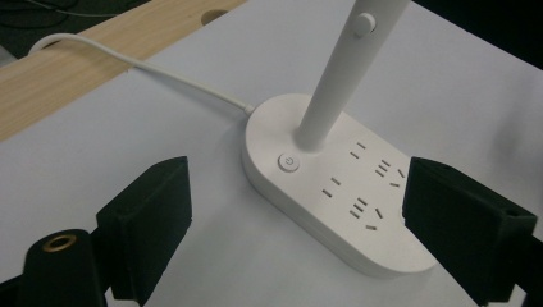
Q: How far is the spot at pixel (135, 87) from where the picture was taken? I need it in inches.
A: Its depth is about 10.2 inches.
Q: How far is the spot at pixel (265, 159) from me, looking through this camera? I need it in inches.
A: 8.2 inches or so.
Q: How far away does the spot at pixel (89, 67) sit from the point where this was shot? I need it in inches.
A: The depth is 11.4 inches.
Q: Could you figure out which of the spot at pixel (300, 118) and the spot at pixel (448, 239) is farther away?
A: The spot at pixel (300, 118).
